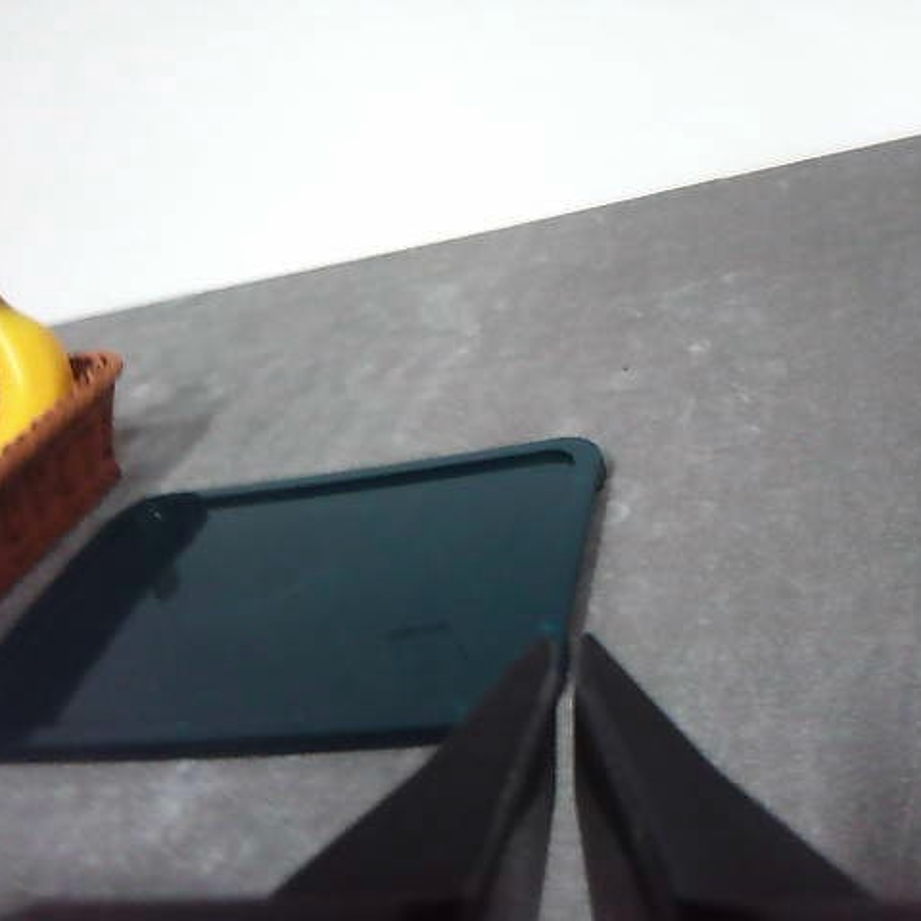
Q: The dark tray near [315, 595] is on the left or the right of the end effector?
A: left
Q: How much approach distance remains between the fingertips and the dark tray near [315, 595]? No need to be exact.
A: 8 in
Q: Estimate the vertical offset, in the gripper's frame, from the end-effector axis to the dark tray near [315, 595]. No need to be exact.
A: 4 in down
